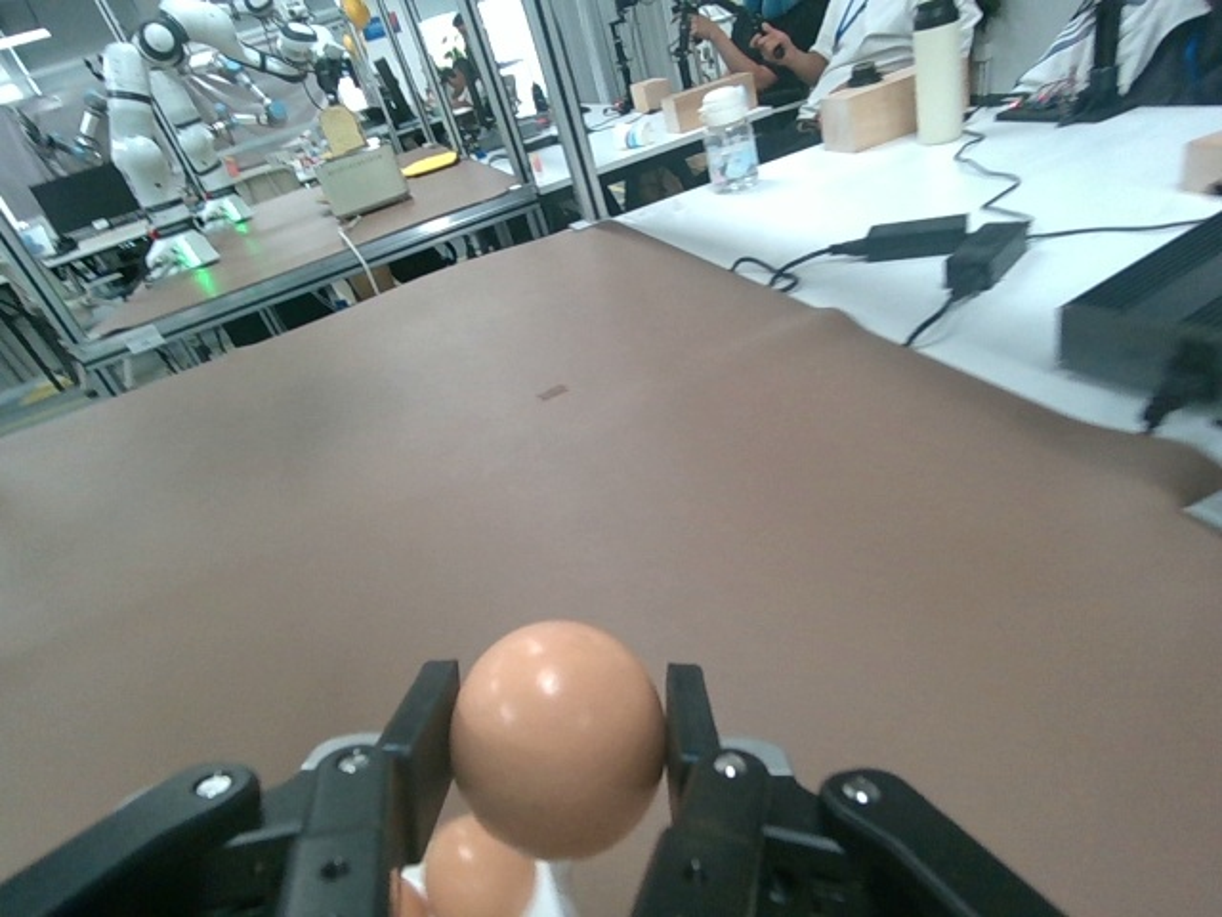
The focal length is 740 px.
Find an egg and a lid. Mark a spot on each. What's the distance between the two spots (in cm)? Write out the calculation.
Egg: pixel (558, 726), depth: about 13.1 cm
Lid: pixel (722, 106), depth: about 119.4 cm
Gap in the image plane: about 65.1 cm
Depth gap = 119.4 - 13.1 = 106.3 cm
Total distance = sqrt(gap in the image plane^2 + depth gap^2) = sqrt(65.1^2 + 106.3^2) = 124.7 cm
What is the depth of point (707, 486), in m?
0.537
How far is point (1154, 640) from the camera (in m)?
0.337
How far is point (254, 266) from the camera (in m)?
1.947
